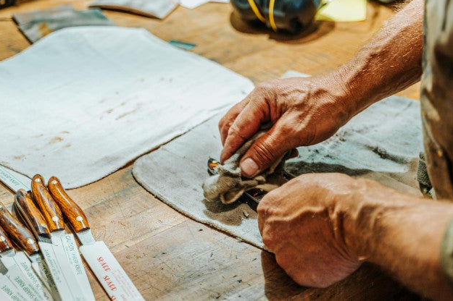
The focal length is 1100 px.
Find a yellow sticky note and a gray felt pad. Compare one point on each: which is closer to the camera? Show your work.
Yellow sticky note: pixel (342, 6), depth ≈ 160.4 cm
Gray felt pad: pixel (341, 153), depth ≈ 125.9 cm
Comparison: 125.9 < 160.4
Closer to the camera: gray felt pad
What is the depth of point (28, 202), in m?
1.163
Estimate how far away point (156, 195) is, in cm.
120.9
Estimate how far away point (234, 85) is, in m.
1.396
